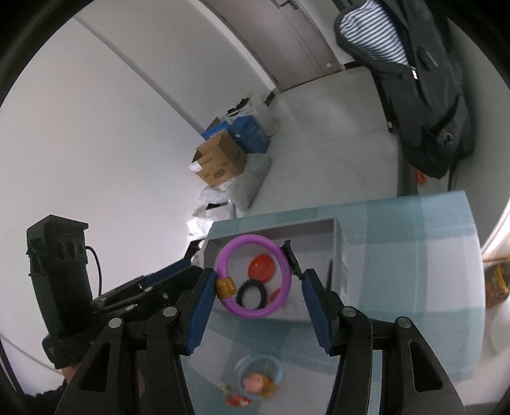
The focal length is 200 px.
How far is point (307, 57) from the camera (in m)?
1.574
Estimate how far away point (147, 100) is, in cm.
90.0
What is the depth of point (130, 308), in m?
0.101
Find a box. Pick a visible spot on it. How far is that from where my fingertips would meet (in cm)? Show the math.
Where the fingertips would meet: at (261, 276), depth ≈ 12.9 cm
Box: at (218, 160), depth ≈ 103.8 cm
Forward = object depth - fingertip depth = 103.8 - 12.9 = 90.9 cm
Right of the fingertips ≈ -22.8 cm
Down from the fingertips ≈ -37.4 cm
Straight-line distance = √(forward² + right² + down²) = √(90.9² + (-22.8)² + (-37.4)²) = 100.9 cm
